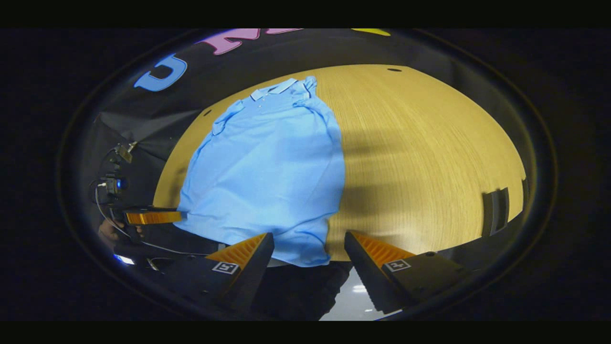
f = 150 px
Give me the depth of the spot at (403, 209). Give it in inches.

About 5.9 inches.

Distance of the shirt seen at (272, 177) from camera < 5.9 inches?

No.

From the camera's point of view, is the spot at (214, 168) more than 15 inches away?

No.

In terms of distance from the camera, by what margin does the spot at (326, 139) exceed the spot at (340, 238) (inches)?

About 2.6 inches.

Depth reading at the spot at (312, 177) (inches)?

About 8.0 inches.

